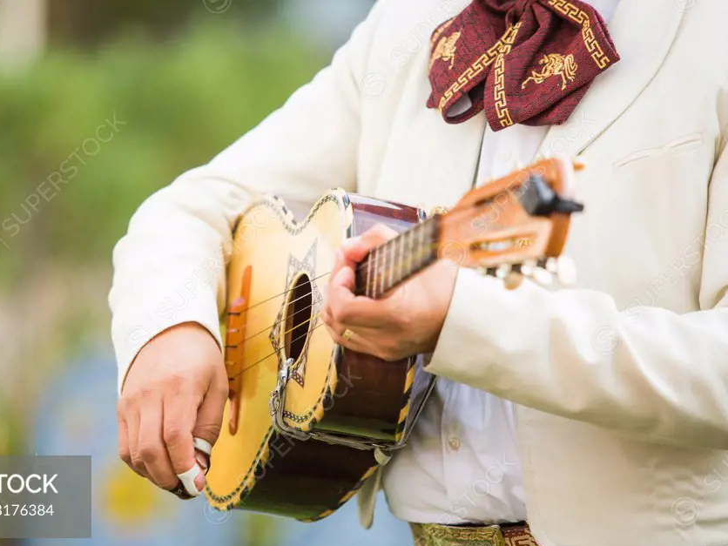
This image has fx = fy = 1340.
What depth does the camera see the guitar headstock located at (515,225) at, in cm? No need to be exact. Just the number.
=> 115
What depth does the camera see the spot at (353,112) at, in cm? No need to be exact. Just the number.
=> 179
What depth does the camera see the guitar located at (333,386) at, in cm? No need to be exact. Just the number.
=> 144
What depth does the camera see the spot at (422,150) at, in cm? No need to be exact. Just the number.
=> 160
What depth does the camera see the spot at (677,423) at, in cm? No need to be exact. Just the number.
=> 131
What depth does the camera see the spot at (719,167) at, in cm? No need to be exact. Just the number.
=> 137
